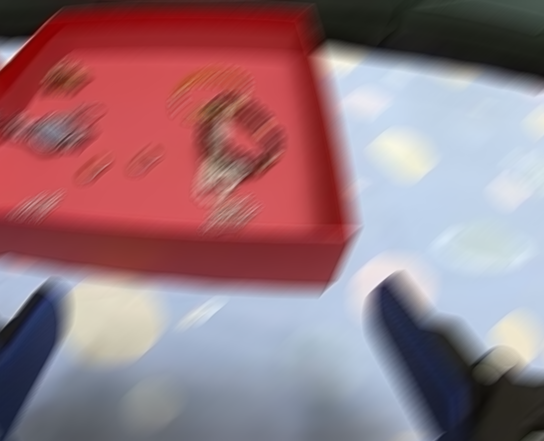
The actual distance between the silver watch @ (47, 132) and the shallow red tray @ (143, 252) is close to 14.2 cm.
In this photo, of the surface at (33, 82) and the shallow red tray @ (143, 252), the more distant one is the surface at (33, 82).
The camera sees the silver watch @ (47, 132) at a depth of 24.9 cm.
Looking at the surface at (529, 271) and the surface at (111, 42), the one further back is the surface at (111, 42).
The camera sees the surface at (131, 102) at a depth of 29.6 cm.
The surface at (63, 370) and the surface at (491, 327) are 22.8 cm apart.
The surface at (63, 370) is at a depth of 16.8 cm.
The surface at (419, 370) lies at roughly 8.8 cm from the camera.
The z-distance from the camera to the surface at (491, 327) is 20.2 cm.
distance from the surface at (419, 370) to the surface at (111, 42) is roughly 36.4 cm
